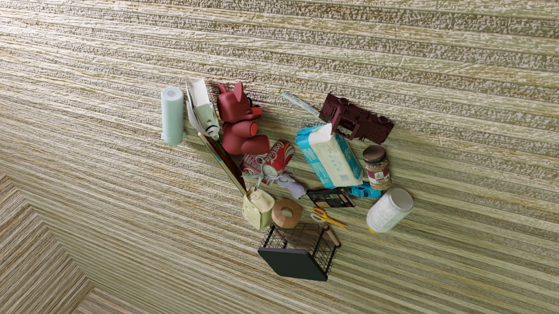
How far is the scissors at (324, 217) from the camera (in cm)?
128.1
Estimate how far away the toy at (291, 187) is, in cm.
123.3
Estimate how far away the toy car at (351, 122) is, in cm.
94.3
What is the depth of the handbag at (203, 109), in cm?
110.1
